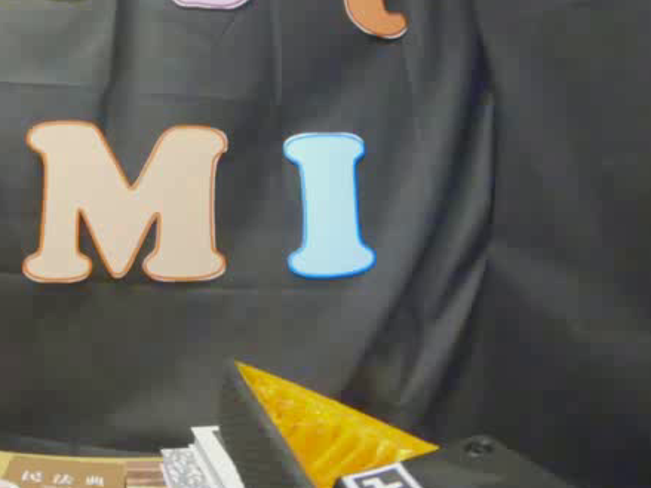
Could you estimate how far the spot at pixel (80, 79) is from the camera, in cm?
76.5 centimeters
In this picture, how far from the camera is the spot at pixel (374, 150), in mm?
1007 millimeters
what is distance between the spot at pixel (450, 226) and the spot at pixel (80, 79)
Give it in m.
0.831 meters
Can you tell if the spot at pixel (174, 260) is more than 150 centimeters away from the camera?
no
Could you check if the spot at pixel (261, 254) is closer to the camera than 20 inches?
no
